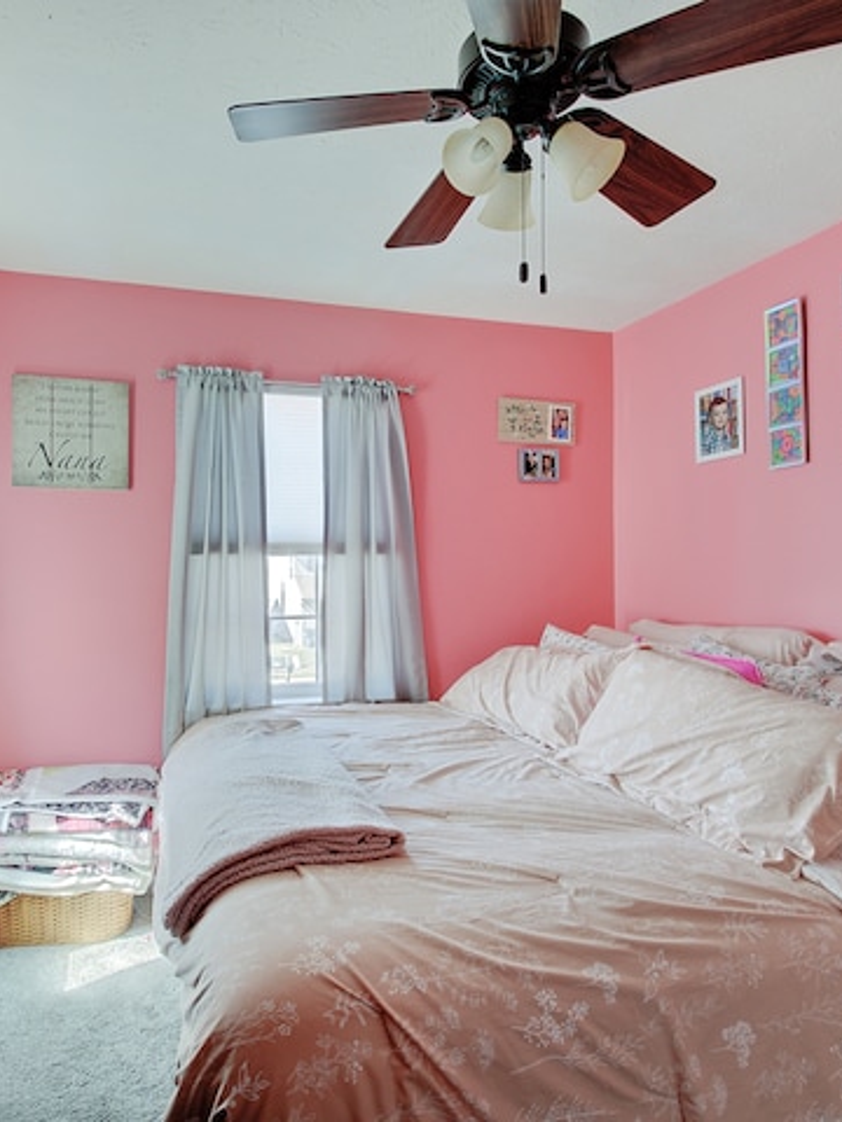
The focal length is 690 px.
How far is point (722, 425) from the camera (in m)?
2.924
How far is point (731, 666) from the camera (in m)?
2.176
